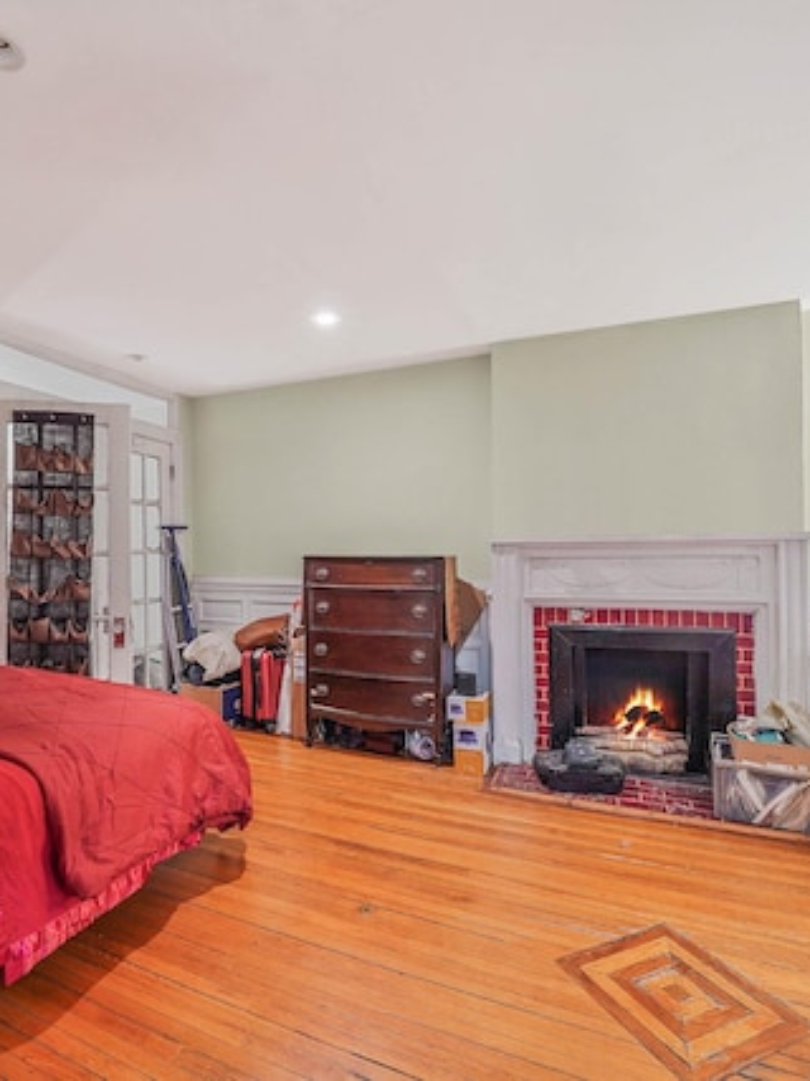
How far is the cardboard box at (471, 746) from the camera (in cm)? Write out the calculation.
Endpoints: (471, 724), (471, 775)
Real size ≈ 29.7 cm
Size in the image = 775 - 724 = 51 px
Focal length ≈ 630 px
Depth = focal length × real size / size in the image = 630 × 29.7 / 51 = 366.9 cm
